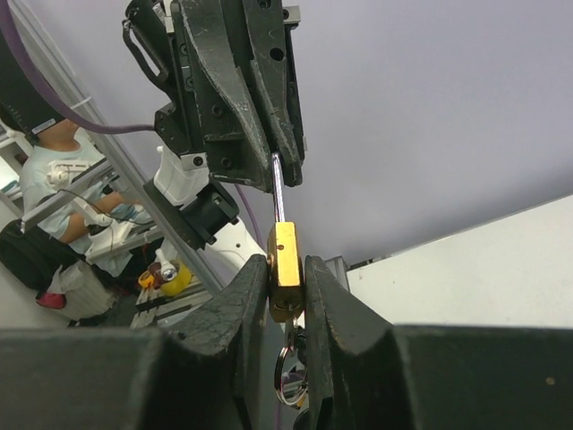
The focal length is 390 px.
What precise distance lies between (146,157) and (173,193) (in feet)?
0.80

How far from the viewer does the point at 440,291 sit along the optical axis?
2.329ft

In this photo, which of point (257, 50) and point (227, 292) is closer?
point (227, 292)

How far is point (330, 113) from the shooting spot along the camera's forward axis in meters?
0.70

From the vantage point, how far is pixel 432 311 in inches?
26.86

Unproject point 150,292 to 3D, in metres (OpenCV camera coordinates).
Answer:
(-0.381, 0.218, 1.099)

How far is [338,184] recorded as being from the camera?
0.78 m

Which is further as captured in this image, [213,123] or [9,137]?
[9,137]

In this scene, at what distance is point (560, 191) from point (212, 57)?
859 mm

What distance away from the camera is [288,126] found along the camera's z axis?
17.4 cm

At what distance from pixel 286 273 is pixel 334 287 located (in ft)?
0.08

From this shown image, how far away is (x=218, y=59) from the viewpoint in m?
0.20

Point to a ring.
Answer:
(286, 376)

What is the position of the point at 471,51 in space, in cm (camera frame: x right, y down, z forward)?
(31.0, -27.4, 64.2)

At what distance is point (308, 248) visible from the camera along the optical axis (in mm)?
875

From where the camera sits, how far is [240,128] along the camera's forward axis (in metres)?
0.21

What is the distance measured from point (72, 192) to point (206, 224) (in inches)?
19.25
